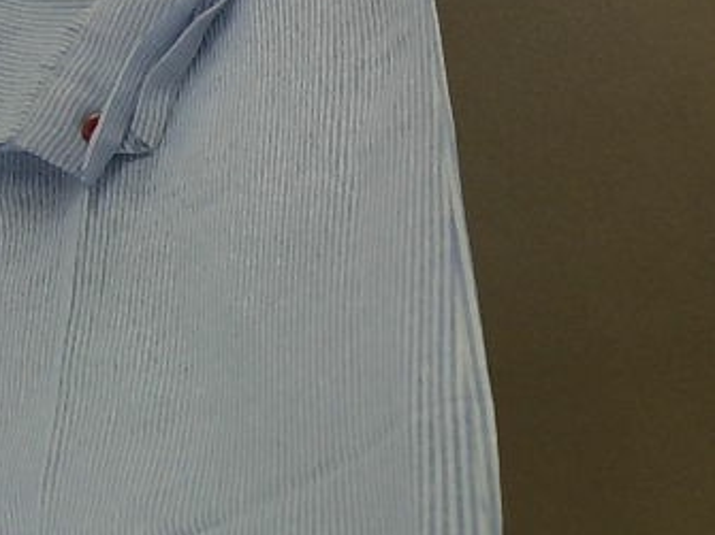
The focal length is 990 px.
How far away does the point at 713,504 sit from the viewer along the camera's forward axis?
0.306 meters

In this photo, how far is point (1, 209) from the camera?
0.326m

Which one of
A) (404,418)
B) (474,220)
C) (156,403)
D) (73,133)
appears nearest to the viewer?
(404,418)

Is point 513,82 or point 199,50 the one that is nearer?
point 199,50

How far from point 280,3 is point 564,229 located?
4.71 inches

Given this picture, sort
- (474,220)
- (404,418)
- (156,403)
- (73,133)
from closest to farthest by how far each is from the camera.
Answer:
(404,418), (156,403), (73,133), (474,220)

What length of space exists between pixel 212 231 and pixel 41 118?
0.068m

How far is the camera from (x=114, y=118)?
31.8cm

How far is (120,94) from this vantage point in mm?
319

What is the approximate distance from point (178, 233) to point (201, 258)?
0.013 meters

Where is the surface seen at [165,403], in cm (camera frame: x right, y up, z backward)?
(-5.7, -4.1, -29.4)

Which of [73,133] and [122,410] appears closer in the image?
[122,410]

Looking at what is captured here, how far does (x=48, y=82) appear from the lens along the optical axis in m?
0.323

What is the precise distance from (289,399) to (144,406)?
5.0cm

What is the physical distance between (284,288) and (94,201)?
0.248 feet

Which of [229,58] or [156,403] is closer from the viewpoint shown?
[156,403]

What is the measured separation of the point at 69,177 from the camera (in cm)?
32.1

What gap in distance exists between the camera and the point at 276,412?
10.87 inches

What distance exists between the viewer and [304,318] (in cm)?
28.1

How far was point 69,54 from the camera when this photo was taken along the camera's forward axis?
1.055 feet

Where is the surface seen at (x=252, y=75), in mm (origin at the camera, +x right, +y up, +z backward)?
(-33, 61, -317)

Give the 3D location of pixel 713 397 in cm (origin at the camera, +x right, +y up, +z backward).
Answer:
(11.4, -4.2, -31.3)

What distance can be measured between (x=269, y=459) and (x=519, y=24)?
7.14 inches
